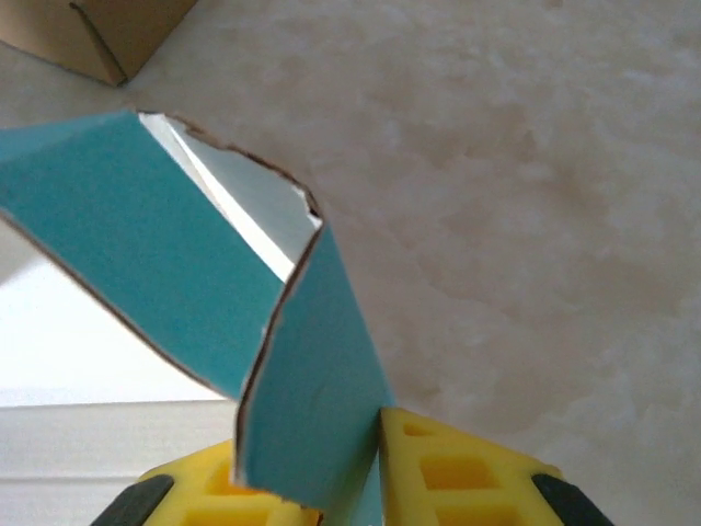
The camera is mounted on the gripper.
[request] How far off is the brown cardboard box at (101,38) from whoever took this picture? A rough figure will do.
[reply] It's about 235 mm away.
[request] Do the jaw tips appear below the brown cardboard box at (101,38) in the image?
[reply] Yes.
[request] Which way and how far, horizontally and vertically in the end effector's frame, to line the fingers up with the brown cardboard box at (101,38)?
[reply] It's 137 mm to the left and 84 mm up.
